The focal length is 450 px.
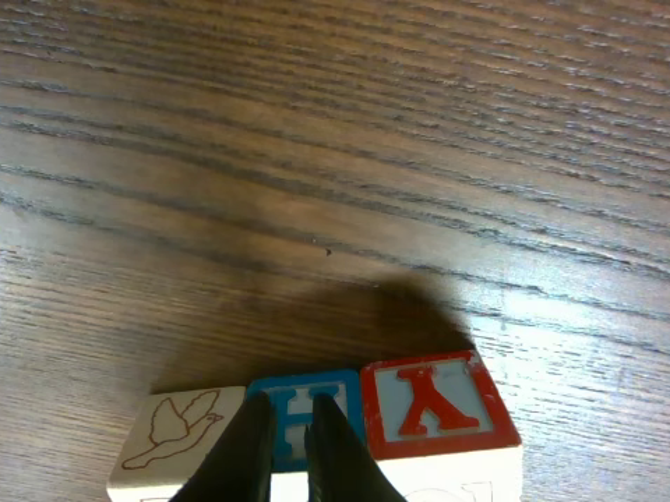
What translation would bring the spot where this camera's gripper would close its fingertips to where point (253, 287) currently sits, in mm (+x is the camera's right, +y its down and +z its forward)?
(-10, -25, 15)

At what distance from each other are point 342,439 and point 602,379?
3.45 inches

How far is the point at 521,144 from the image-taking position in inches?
3.78

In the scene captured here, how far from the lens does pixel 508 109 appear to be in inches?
3.64

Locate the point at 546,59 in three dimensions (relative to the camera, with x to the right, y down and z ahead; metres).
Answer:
(0.039, -0.036, 0.089)

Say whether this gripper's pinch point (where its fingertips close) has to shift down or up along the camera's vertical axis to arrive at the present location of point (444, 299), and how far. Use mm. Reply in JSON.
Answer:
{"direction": "up", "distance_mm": 23}

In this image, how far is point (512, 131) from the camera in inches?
3.72

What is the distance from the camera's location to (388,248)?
0.11 meters

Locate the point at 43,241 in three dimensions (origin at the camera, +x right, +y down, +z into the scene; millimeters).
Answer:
(-70, -2, 102)

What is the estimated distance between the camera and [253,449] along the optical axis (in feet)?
0.22

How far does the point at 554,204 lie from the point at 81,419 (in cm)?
14.1

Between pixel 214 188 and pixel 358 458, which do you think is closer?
pixel 358 458

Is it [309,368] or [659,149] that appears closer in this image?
[659,149]

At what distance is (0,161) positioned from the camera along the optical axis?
93mm

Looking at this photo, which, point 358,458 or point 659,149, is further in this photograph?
point 659,149

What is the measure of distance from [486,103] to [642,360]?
8.1 centimetres

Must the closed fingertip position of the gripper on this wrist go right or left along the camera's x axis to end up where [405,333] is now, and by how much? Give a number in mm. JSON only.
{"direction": "right", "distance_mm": 28}

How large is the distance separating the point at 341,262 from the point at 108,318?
2.47 inches

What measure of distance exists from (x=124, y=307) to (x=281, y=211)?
0.05m

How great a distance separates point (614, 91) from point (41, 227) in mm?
126

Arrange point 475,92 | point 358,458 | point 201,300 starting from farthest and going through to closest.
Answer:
point 201,300
point 475,92
point 358,458

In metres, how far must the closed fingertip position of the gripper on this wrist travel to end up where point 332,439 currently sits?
0.03

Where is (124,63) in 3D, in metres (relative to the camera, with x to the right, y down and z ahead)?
(-0.042, -0.037, 0.085)

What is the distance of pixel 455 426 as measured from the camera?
99mm

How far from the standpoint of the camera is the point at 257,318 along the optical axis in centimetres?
11.4

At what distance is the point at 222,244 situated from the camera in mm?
104

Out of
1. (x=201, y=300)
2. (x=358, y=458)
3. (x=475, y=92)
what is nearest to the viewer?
(x=358, y=458)
